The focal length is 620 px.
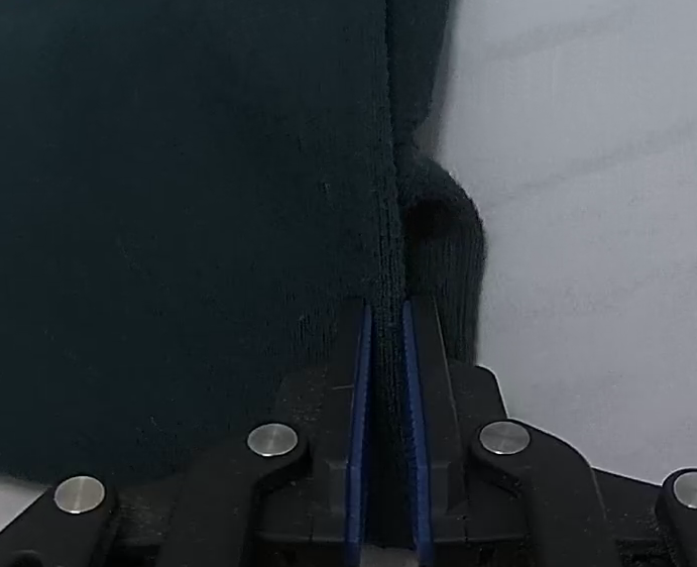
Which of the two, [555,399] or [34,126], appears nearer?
[555,399]

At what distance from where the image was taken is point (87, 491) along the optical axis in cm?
7.2

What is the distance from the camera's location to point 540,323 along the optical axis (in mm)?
134

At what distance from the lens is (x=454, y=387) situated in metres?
0.09

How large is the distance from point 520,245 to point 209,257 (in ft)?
0.24

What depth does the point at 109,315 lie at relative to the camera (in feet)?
0.50

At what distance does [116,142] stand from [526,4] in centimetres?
13.1

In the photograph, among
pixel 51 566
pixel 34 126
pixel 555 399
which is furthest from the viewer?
pixel 34 126

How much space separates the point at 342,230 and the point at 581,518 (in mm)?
88

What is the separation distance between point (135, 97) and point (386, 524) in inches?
5.49

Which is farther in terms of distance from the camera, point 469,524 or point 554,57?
point 554,57

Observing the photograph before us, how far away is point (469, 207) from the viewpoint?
13.8cm

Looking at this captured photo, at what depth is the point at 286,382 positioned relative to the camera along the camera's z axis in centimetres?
9.6

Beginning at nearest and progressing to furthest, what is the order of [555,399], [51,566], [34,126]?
[51,566]
[555,399]
[34,126]

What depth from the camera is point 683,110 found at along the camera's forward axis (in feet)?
0.46

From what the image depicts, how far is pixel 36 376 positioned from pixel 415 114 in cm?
12.3

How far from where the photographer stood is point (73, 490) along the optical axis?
7.2 cm

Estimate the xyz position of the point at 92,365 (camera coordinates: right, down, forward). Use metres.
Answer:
(-0.065, 0.023, 0.149)

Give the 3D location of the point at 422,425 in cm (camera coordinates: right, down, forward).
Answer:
(1.0, 2.0, 8.5)

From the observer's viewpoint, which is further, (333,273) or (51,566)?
(333,273)

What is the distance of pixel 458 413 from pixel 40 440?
116 mm

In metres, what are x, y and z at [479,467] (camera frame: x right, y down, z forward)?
(0.017, 0.025, 0.078)

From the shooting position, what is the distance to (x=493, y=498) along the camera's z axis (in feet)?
0.25
